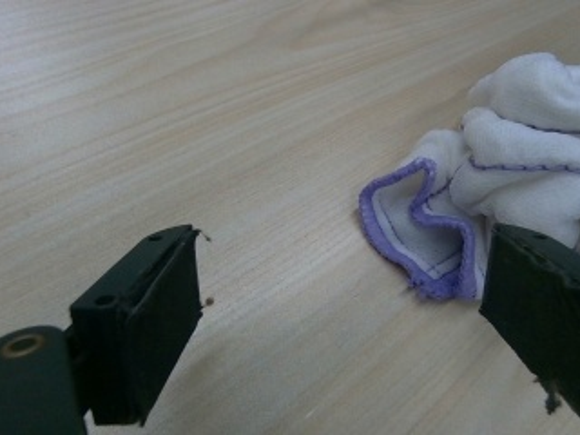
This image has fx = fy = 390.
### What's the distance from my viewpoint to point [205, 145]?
16.1 centimetres

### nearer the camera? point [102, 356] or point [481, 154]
point [102, 356]

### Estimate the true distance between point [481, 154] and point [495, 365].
7.0 centimetres

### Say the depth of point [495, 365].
12.7 centimetres

